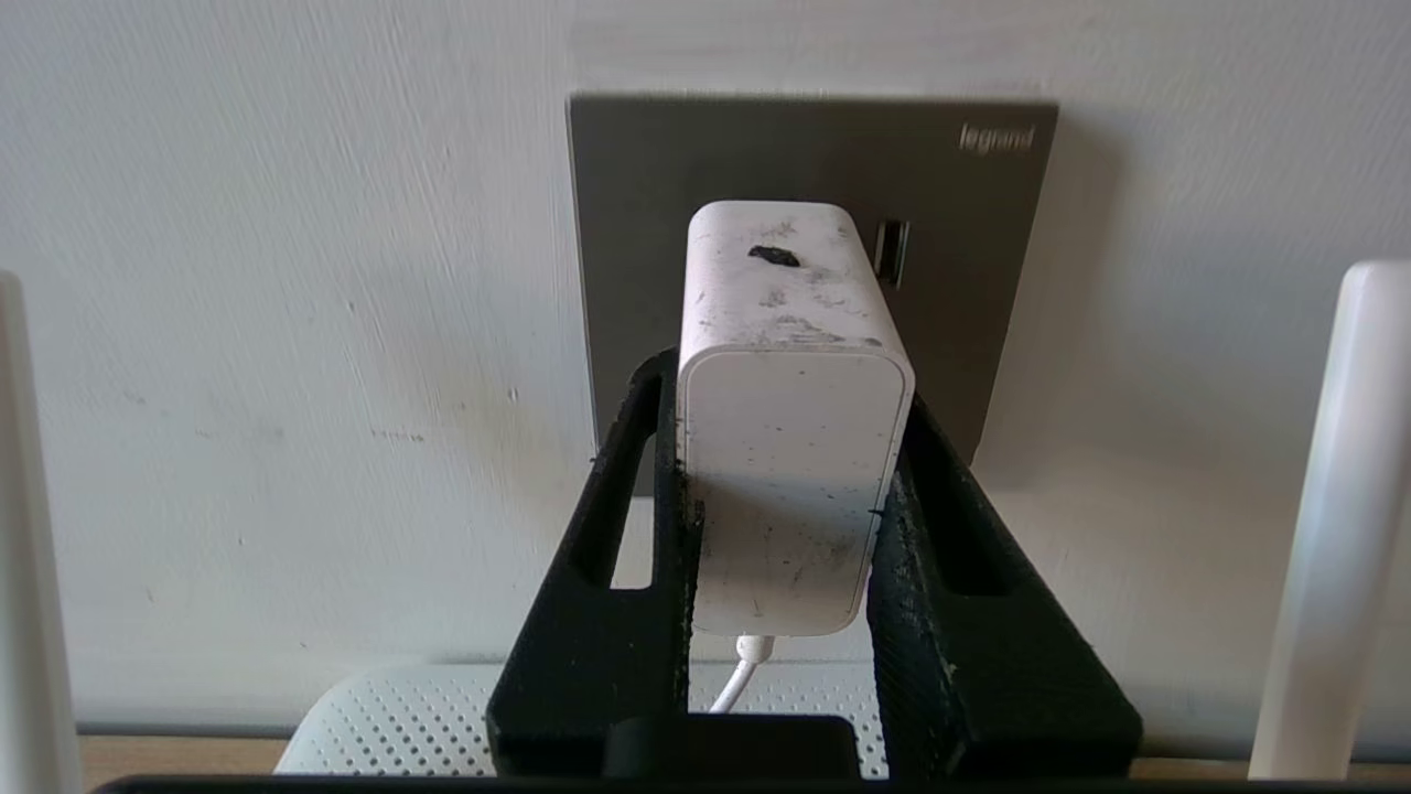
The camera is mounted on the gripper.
Q1. Is the white adapter wider than 1.5 centimeters across?
A1. yes

Q2. To get to the dark grey wall socket, does the white adapter need to travel up or down in the frame?
A2. up

Q3. depth check: moving the white adapter to the dark grey wall socket, does it go closer to the camera or farther from it?
A3. farther

Q4. what sideways direction should the dark grey wall socket move in to be centred in the image horizontally?
A4. left

